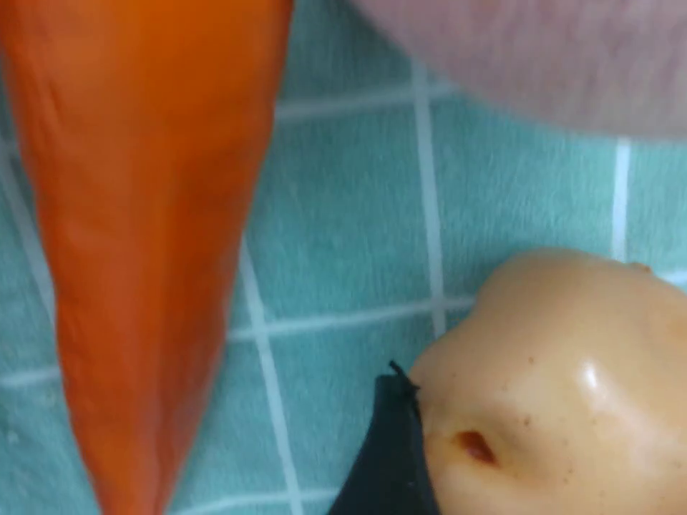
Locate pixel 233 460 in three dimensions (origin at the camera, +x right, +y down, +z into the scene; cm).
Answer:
(-2.6, 4.7, 15.1)

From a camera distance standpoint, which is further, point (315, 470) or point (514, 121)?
point (315, 470)

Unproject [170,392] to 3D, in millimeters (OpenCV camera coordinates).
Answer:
(-33, 26, 125)

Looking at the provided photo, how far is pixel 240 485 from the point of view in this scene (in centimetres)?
15.3

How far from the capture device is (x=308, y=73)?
121 millimetres

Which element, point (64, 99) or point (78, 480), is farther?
point (78, 480)

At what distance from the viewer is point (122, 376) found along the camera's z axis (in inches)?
4.64

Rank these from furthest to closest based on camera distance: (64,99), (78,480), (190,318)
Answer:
1. (78,480)
2. (190,318)
3. (64,99)

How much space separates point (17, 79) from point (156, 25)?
0.89 inches

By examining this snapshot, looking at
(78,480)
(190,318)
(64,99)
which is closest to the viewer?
(64,99)

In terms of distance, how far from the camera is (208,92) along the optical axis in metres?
0.09

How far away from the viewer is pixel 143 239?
103mm

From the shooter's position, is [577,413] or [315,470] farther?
[315,470]

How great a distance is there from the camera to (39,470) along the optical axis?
14.9 cm

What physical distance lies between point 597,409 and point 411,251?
0.177ft

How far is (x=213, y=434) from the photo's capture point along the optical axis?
14.8 centimetres

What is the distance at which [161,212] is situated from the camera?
0.10 metres

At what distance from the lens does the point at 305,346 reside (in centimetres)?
14.0

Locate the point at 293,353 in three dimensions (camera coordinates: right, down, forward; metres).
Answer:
(-0.011, 0.021, 0.141)

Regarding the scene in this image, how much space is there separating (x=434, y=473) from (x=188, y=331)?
0.06 meters

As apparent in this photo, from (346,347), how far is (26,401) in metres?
0.07

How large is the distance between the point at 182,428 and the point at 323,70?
0.255 ft
